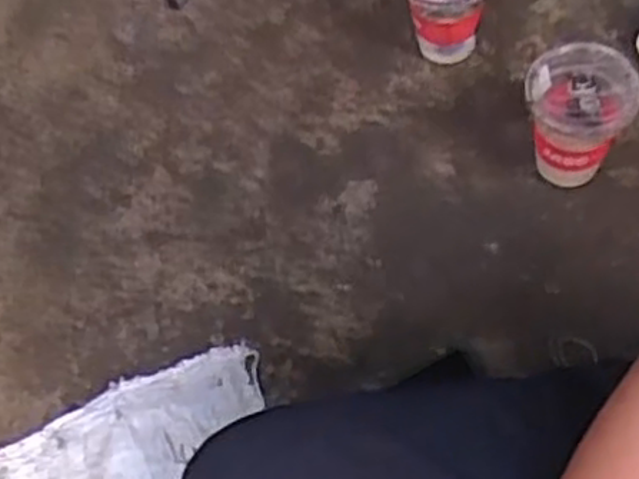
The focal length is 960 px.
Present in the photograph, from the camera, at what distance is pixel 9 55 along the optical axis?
1.01 meters

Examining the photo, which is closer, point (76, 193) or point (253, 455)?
point (253, 455)

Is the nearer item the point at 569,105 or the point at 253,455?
the point at 253,455

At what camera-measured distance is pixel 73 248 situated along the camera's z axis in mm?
891

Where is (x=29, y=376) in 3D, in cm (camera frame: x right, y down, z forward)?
(-24.6, 11.7, 83.1)

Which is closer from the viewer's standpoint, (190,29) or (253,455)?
(253,455)

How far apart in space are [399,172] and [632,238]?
0.737ft

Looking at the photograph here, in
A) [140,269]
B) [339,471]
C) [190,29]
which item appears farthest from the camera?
[190,29]

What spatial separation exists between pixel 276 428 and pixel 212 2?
0.59 m

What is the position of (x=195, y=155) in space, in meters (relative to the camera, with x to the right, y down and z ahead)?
(-0.118, -0.080, 0.926)

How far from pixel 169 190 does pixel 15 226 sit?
0.470 feet

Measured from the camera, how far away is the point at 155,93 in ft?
3.19

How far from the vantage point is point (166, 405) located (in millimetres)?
788

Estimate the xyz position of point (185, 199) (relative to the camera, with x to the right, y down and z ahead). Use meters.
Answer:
(-0.125, -0.037, 0.907)

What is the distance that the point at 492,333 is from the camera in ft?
2.65

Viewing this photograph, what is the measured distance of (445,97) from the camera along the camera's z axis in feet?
3.13

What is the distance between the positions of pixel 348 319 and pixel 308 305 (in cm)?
3.8

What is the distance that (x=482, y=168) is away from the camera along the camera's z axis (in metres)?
0.90

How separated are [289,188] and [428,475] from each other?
1.429ft

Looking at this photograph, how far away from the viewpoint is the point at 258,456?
1.753 ft

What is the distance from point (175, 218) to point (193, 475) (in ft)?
1.30

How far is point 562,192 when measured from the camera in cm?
86.8

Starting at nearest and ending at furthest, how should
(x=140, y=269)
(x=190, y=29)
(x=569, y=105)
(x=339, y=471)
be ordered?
(x=339, y=471) < (x=569, y=105) < (x=140, y=269) < (x=190, y=29)
